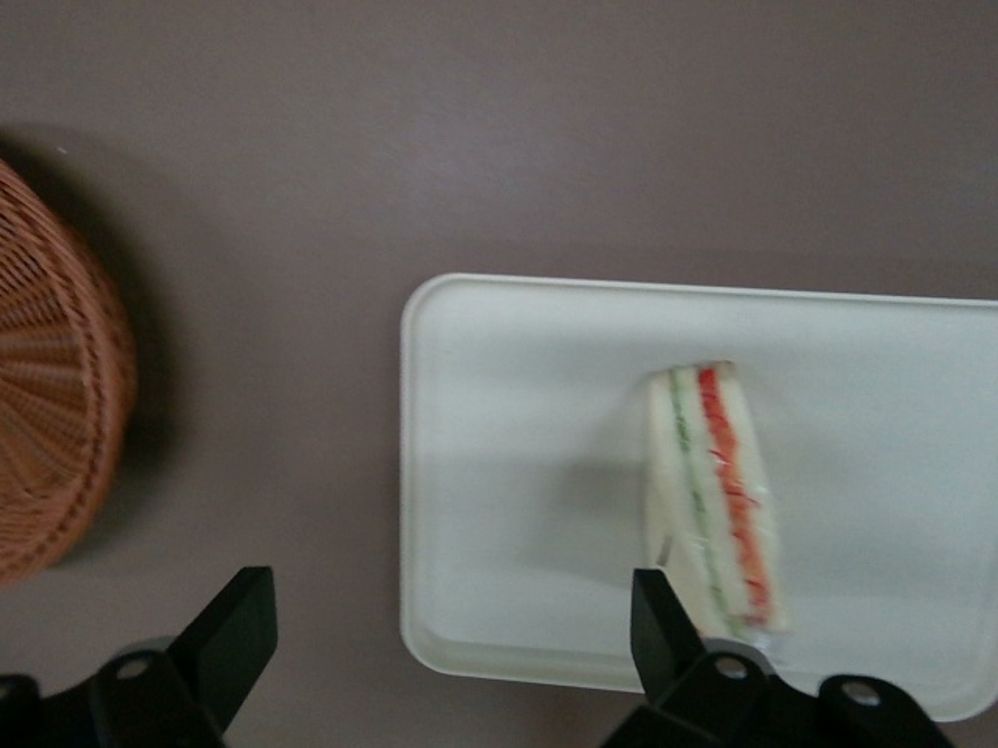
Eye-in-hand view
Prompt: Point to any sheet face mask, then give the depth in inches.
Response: This photo doesn't show any sheet face mask.

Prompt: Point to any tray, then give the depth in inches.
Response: (515, 468), 14.8 inches

